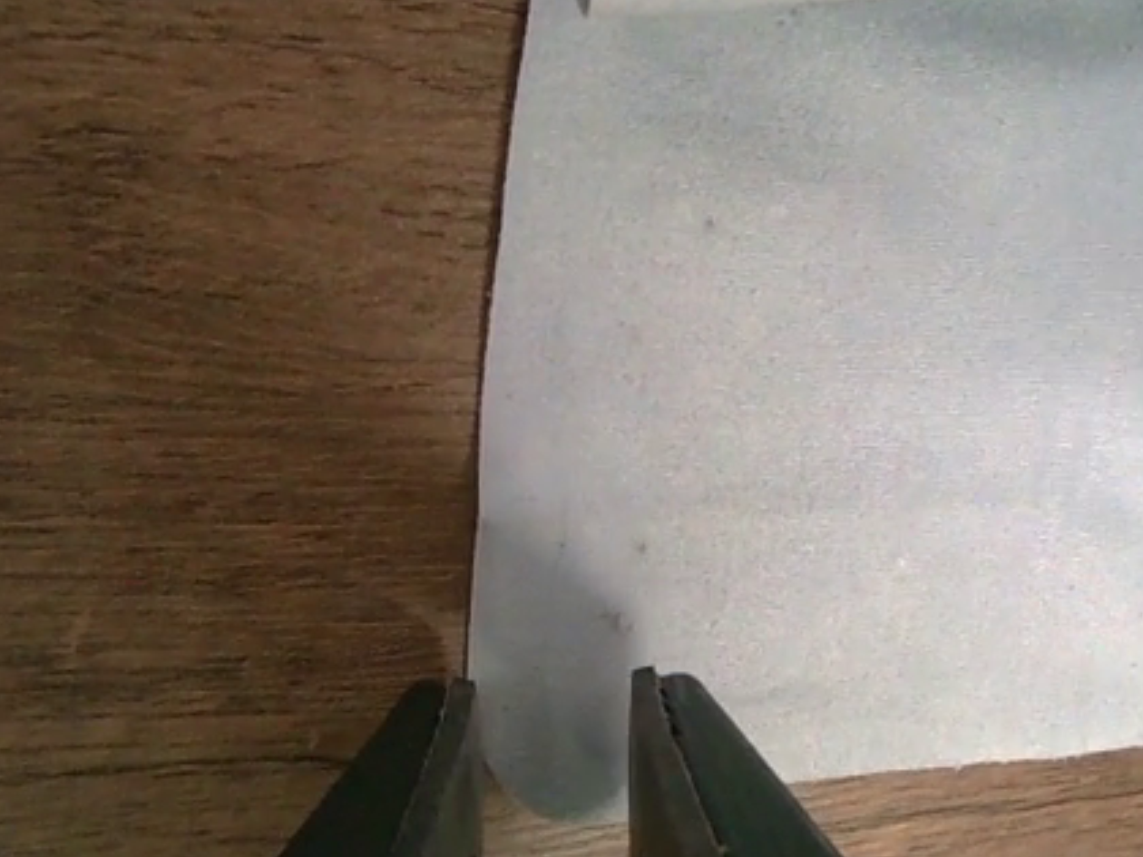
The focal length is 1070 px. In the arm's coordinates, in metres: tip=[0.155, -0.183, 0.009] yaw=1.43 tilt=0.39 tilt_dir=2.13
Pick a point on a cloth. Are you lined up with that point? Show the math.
Cloth: pixel (948, 365)
Where the gripper would land: (542, 714)
Error right in the image ~ 0.043 m
Error up in the image ~ 0.030 m
Image right, in the arm's axes = (cos(yaw), sin(yaw)) = (cos(1.43), sin(1.43)) = (0.140, 0.990)
Image up, in the arm's axes = (-sin(yaw), cos(yaw)) = (-0.990, 0.140)
Move = error right * image right + error up * image up = 0.043 * (0.140, 0.990) + 0.030 * (-0.990, 0.140) = (-0.024, 0.047) m
Target = tip + move = (0.155, -0.183) + (-0.024, 0.047) = (0.131, -0.136) m
Length of the move = sqrt((-0.024)**2 + 0.047**2) = 0.053 m
Lined up (within 0.02 m)? 0.053 >= 0.02, so no
